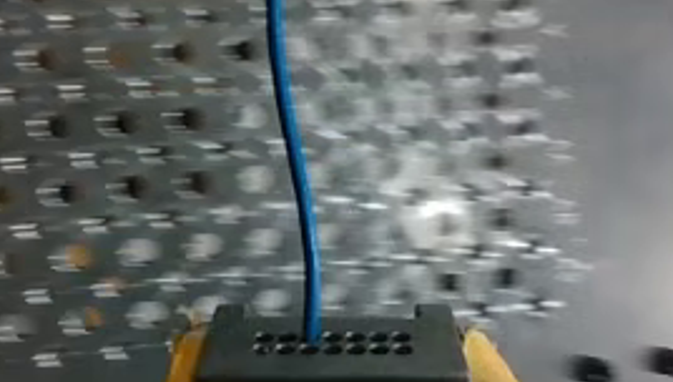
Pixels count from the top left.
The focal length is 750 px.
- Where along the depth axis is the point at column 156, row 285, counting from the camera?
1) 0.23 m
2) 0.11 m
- 1) 0.23 m
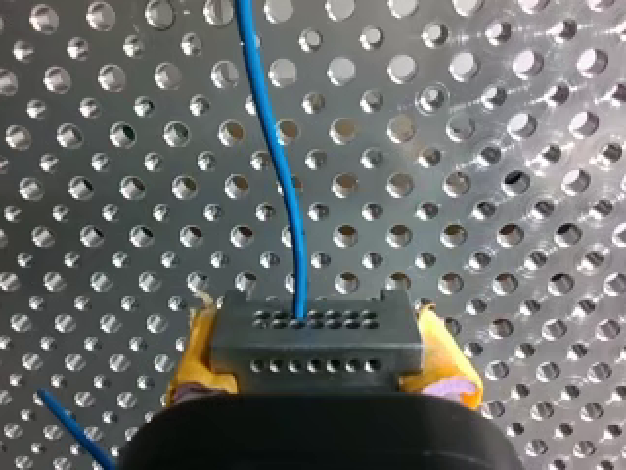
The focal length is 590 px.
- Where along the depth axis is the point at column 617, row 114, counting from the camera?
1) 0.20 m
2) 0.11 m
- 1) 0.20 m
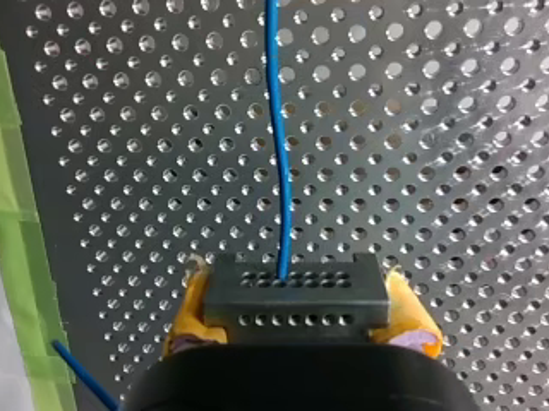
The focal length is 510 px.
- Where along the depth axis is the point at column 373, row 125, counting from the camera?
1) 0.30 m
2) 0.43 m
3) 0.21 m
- 1) 0.30 m
